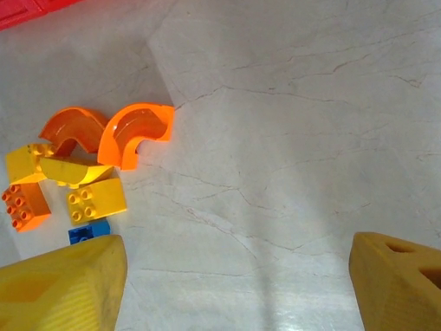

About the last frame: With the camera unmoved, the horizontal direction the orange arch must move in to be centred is right.
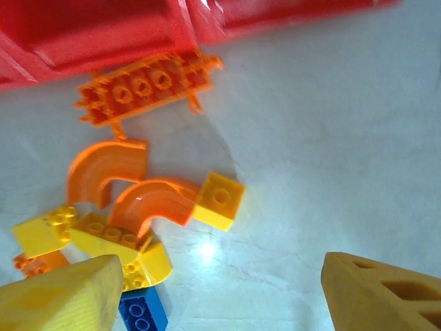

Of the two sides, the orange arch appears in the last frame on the left.
